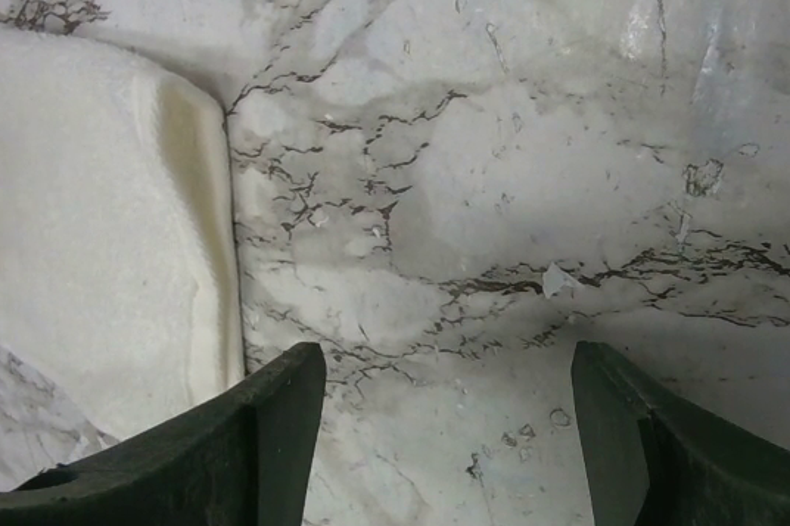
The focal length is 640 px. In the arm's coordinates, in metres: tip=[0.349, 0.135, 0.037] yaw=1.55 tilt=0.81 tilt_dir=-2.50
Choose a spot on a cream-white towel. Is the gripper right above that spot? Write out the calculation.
Cream-white towel: pixel (43, 189)
Going straight down, the gripper lands at: (503, 324)
Gap right in the image: about -0.213 m
Gap up in the image: about 0.024 m
Image right, in the arm's axes = (cos(yaw), sin(yaw)) = (cos(1.55), sin(1.55)) = (0.021, 1.000)
Image up, in the arm's axes = (-sin(yaw), cos(yaw)) = (-1.000, 0.021)
Move = gap right * image right + gap up * image up = -0.213 * (0.021, 1.000) + 0.024 * (-1.000, 0.021) = (-0.028, -0.212) m
Goal = tip + move = (0.349, 0.135) + (-0.028, -0.212) = (0.321, -0.077) m
Distance to move = sqrt((-0.028)^2 + (-0.212)^2) = 0.214 m
Lined up (within 0.02 m)? 0.214 >= 0.02, so no
